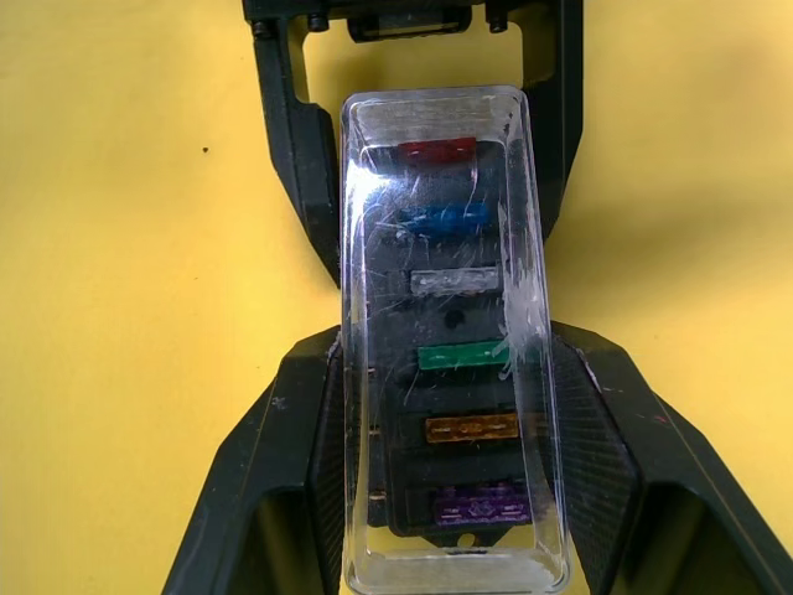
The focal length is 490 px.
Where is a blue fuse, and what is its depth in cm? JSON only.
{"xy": [452, 220], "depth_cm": 9.6}
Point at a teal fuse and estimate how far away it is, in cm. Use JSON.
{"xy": [486, 352], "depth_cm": 9.1}
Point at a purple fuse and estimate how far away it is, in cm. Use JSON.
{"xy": [483, 505], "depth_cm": 8.7}
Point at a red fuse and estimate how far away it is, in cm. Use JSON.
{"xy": [455, 149], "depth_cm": 9.8}
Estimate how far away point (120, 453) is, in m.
0.13
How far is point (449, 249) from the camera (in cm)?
9.5
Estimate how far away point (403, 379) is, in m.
0.09
